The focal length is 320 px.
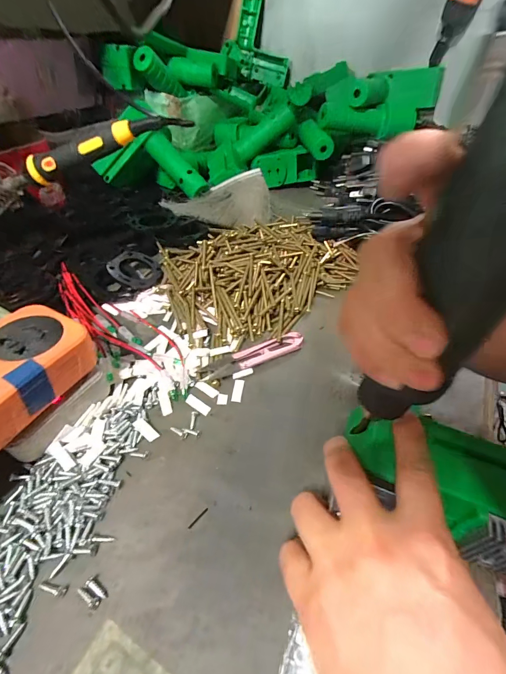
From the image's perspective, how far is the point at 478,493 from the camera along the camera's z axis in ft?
0.573

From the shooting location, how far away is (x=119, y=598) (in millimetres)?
174

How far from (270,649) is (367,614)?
74 millimetres

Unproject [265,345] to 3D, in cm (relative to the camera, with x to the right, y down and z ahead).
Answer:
(1.2, 0.8, 30.0)

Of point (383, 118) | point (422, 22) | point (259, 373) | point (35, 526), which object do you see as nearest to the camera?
point (35, 526)

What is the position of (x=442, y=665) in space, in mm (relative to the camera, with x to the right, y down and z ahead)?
(63, 109, 107)

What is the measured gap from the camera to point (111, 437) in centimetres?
23.1

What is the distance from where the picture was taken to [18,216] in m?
0.388

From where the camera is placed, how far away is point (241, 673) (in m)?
0.157

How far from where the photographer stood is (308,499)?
17.7 centimetres

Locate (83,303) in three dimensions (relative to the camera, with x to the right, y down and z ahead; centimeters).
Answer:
(-16.6, -3.3, 31.6)

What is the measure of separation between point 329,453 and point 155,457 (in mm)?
123

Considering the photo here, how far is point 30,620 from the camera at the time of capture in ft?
0.548

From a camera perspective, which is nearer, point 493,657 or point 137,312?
point 493,657

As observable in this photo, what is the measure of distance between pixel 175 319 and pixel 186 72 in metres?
0.443

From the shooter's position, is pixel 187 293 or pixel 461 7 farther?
pixel 461 7

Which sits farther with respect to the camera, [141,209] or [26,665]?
[141,209]

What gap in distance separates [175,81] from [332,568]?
2.133 ft

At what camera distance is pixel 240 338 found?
310mm

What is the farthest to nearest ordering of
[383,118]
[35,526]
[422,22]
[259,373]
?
[422,22] → [383,118] → [259,373] → [35,526]

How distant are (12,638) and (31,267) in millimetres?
314

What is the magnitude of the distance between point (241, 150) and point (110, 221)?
243 millimetres

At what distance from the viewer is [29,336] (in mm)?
211
